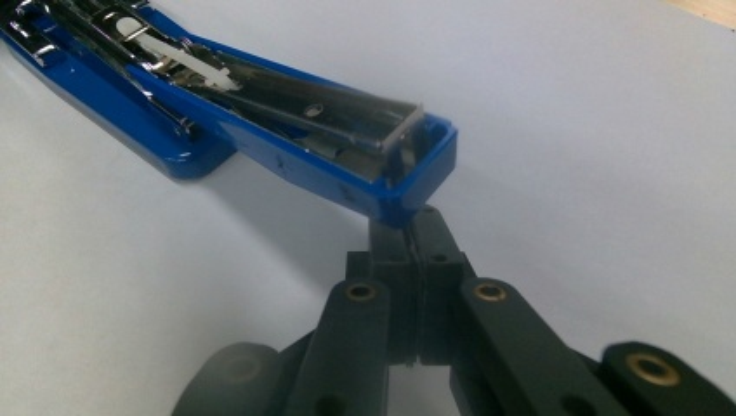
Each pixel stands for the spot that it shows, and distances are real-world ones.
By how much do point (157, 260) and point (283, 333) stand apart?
0.050m

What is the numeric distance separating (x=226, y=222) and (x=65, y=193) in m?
0.062

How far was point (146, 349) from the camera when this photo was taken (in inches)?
4.31

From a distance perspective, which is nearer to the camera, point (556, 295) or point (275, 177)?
point (556, 295)

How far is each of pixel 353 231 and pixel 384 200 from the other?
6.1 cm

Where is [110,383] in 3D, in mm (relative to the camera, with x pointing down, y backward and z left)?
(49, -105, 72)

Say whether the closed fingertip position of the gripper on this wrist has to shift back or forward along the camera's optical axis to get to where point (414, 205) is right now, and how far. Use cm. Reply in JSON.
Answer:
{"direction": "back", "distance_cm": 3.7}

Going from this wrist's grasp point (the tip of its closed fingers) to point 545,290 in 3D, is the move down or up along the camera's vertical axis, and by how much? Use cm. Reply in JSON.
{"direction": "down", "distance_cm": 2.0}

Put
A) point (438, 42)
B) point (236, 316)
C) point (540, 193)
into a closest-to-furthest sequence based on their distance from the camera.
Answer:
point (236, 316) → point (540, 193) → point (438, 42)

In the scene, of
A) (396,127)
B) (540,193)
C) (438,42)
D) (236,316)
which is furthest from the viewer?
(438,42)

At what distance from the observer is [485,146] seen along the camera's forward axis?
0.493 feet

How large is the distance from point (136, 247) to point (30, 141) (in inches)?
2.81

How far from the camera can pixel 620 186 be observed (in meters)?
0.142

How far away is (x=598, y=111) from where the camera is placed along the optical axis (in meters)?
0.161

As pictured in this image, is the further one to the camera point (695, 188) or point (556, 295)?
point (695, 188)

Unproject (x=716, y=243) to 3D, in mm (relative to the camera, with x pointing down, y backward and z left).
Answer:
(13, -130, -121)

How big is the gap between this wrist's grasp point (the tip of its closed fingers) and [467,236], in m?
0.031

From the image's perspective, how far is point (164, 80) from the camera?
0.123m

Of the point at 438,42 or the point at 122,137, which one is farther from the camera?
the point at 438,42

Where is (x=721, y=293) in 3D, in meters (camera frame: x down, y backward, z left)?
(0.028, -0.121, -0.114)

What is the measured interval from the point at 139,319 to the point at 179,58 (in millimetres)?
86

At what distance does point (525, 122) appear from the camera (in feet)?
0.515

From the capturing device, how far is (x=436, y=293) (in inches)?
2.97

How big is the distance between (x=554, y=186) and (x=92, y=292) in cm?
16.2

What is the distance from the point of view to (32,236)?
127 millimetres

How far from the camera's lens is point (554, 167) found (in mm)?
146

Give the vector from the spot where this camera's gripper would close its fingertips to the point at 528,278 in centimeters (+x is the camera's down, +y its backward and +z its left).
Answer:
(1.7, -1.0, -4.4)
